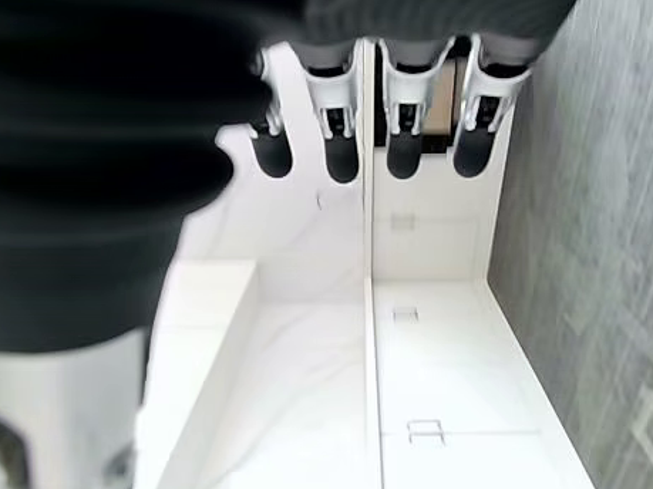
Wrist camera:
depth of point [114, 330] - 0.07 meters
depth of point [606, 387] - 1.14 meters
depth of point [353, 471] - 1.42 meters
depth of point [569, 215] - 1.34 meters
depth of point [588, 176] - 1.24 meters
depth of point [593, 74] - 1.22 meters
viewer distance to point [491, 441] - 1.40 meters
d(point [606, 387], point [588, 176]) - 0.58 meters
